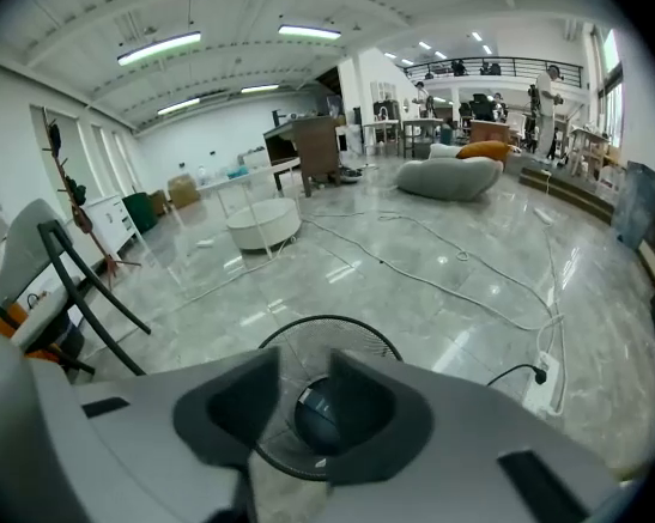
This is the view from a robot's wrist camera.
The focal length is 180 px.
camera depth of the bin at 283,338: 1.0 feet
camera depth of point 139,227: 6.8 feet
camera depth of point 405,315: 1.9 feet
